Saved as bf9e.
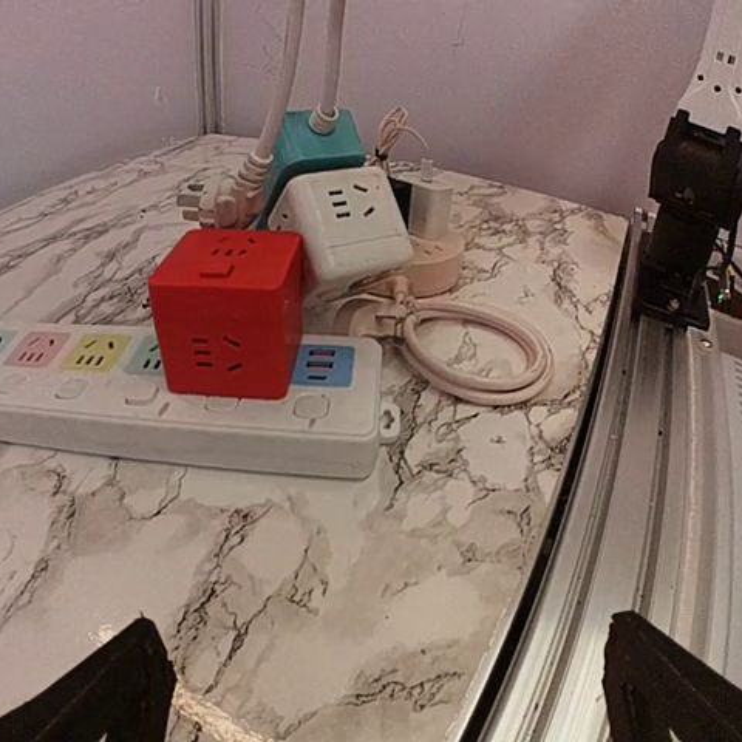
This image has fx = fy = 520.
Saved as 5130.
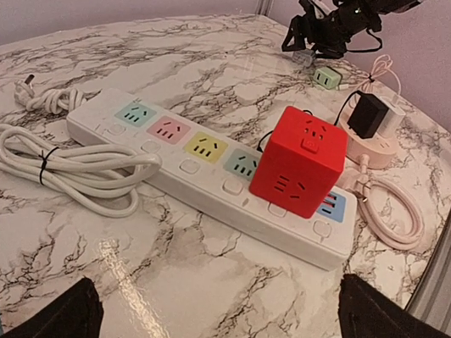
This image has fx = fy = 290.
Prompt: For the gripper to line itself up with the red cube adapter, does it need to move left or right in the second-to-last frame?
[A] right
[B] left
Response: [B]

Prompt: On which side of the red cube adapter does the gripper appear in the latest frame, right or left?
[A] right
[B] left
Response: [B]

